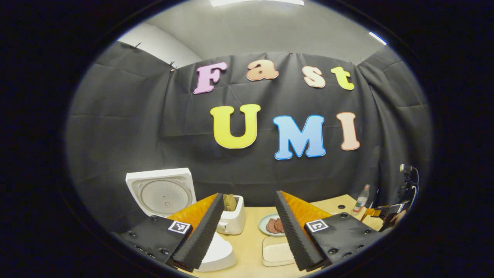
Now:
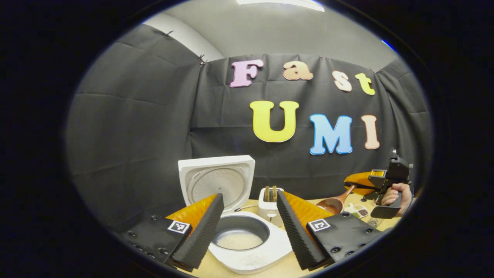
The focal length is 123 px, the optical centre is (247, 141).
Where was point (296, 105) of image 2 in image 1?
[258, 107]
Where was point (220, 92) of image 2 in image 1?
[184, 100]
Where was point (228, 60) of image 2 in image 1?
[194, 65]
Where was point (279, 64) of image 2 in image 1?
[244, 64]
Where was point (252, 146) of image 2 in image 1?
[215, 153]
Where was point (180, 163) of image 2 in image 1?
[127, 175]
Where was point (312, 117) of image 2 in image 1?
[275, 119]
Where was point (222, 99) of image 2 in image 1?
[186, 107]
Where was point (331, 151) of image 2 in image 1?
[299, 155]
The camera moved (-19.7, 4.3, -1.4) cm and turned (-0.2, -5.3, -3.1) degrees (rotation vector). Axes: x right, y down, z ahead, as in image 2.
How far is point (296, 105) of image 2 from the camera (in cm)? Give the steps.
In image 1: (258, 107)
Lens distortion: too large to triangulate
Depth ≈ 82.4 cm
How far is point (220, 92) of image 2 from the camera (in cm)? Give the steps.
In image 1: (184, 100)
Lens distortion: too large to triangulate
Depth ≈ 96.2 cm
